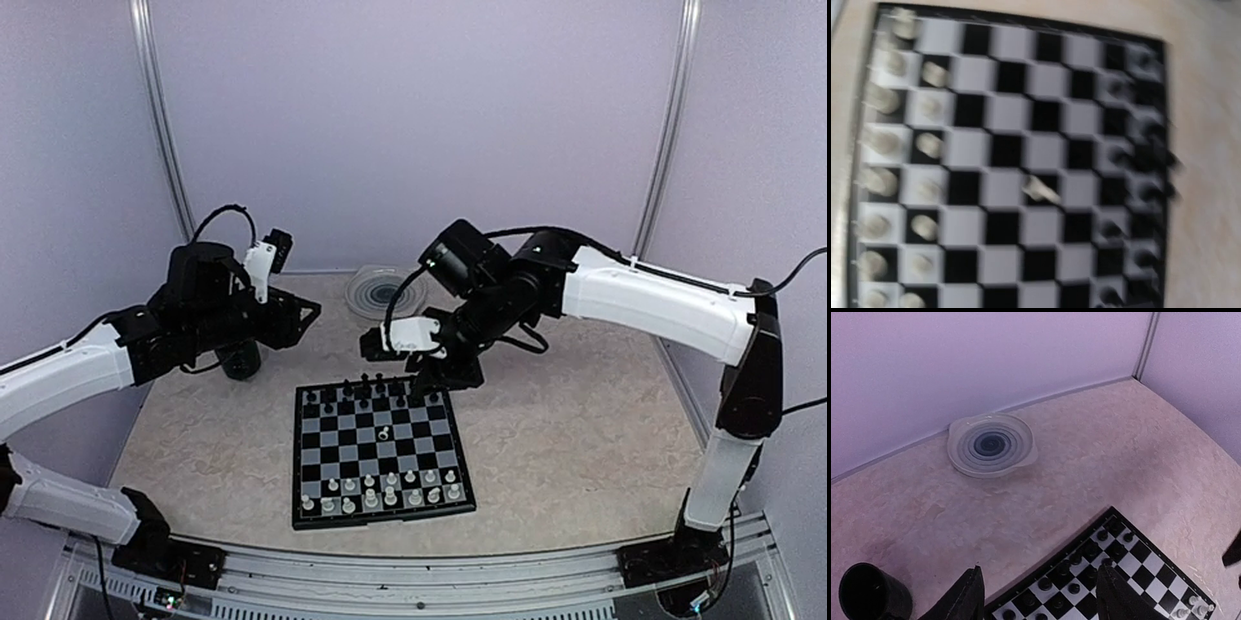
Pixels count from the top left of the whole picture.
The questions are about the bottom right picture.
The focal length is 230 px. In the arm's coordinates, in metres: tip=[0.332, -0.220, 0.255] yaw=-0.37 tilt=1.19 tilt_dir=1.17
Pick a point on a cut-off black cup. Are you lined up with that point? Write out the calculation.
Cut-off black cup: pixel (869, 595)
Where the gripper would land if it went straight down: (1029, 616)
Error right in the picture: about -0.248 m
Error up in the picture: about -0.006 m (measured in the arm's xy plane; from this camera angle, the point appears above the landing spot)
Picture right, in the arm's axes = (cos(yaw), sin(yaw)) = (cos(-0.37), sin(-0.37)) = (0.932, -0.362)
Picture up, in the arm's axes = (-sin(yaw), cos(yaw)) = (0.362, 0.932)
Move = error right * picture right + error up * picture up = -0.248 * (0.932, -0.362) + (-0.006) * (0.362, 0.932) = (-0.233, 0.084) m
Goal = tip + move = (0.332, -0.220) + (-0.233, 0.084) = (0.099, -0.136) m
Length of the move = sqrt((-0.233)^2 + 0.084^2) = 0.248 m
Lined up (within 0.02 m)? 0.248 >= 0.02, so no
